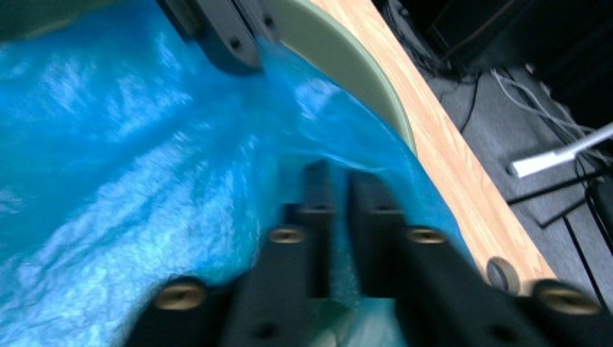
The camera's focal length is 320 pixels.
in the picture how much farther away pixel (386, 97) is than pixel (414, 230)
Answer: Roughly 0.10 m.
For this image, determine the depth of pixel (516, 191).
Answer: Roughly 1.38 m.
Calculate the distance from pixel (404, 41) to pixel (414, 230).
Answer: Roughly 1.68 m.
Report the depth value at pixel (404, 41).
Answer: Roughly 1.55 m.
